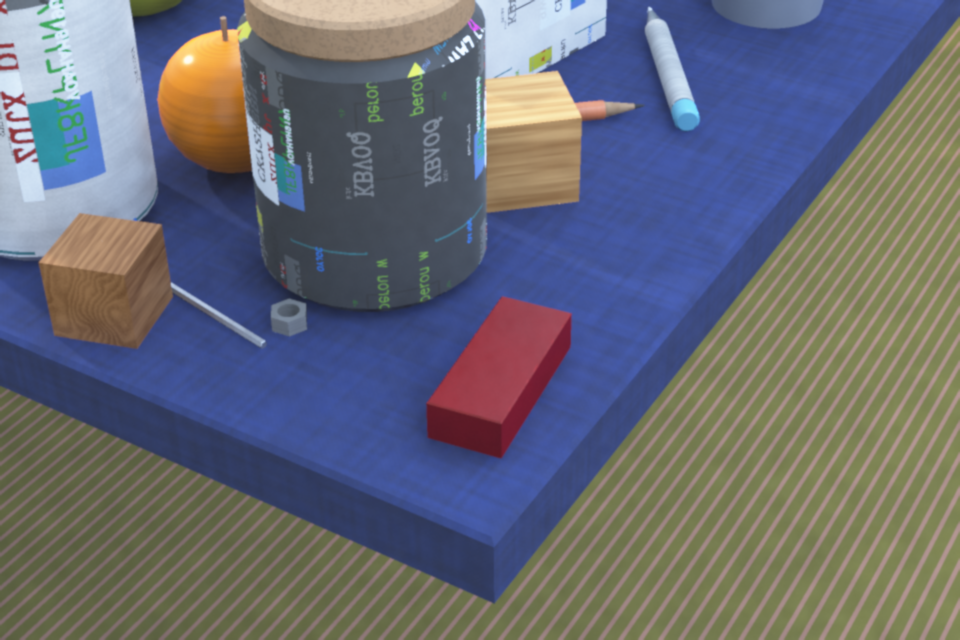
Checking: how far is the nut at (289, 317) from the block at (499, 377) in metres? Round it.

Somewhere around 0.09 metres.

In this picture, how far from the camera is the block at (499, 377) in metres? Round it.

0.55 metres or so.

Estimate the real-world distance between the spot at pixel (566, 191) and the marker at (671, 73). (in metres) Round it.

Roughly 0.10 metres in a straight line.

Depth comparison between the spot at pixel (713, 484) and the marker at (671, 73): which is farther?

The spot at pixel (713, 484) is deeper.

